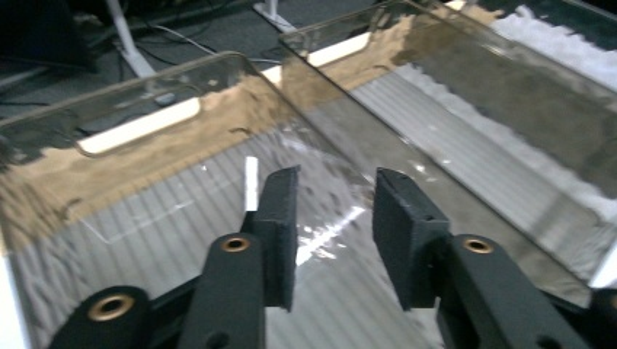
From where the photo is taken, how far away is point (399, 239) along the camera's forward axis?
0.265 feet

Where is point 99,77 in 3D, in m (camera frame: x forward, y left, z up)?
(1.299, 0.866, 0.402)

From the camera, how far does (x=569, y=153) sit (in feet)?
0.864

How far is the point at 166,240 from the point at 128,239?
0.084 ft

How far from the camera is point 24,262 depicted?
0.135 meters

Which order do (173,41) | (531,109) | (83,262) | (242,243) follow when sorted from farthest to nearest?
(173,41)
(531,109)
(83,262)
(242,243)

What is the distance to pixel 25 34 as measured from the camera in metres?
1.052

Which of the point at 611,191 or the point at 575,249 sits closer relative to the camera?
the point at 575,249

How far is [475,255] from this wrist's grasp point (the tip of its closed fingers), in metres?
0.055

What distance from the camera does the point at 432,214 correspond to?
0.075m

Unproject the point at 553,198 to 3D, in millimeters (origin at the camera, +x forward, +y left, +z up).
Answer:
(268, -210, -20)

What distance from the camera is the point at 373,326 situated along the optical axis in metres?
0.195

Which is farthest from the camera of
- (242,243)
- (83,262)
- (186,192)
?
(186,192)

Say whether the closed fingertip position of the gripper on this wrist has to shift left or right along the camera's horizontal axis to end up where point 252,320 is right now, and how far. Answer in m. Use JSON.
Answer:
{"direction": "left", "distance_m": 0.018}

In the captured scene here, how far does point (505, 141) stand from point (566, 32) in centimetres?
19.4

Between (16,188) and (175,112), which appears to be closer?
(16,188)

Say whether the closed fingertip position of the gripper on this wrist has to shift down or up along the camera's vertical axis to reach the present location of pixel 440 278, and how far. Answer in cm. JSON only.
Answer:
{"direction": "down", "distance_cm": 1.7}

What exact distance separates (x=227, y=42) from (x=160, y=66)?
341mm

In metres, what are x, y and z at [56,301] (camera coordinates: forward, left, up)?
(0.143, 0.115, -0.058)

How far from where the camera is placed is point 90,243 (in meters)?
0.212

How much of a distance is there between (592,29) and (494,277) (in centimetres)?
51.6

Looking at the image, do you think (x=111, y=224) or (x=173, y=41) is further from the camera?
(x=173, y=41)

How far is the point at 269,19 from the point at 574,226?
1741 millimetres

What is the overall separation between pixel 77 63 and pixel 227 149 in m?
1.179

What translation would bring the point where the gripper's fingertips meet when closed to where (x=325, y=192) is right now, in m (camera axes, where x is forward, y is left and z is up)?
(0.114, -0.002, -0.006)

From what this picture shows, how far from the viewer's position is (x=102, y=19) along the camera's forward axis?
1487 mm

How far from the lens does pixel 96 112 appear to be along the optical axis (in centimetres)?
19.7
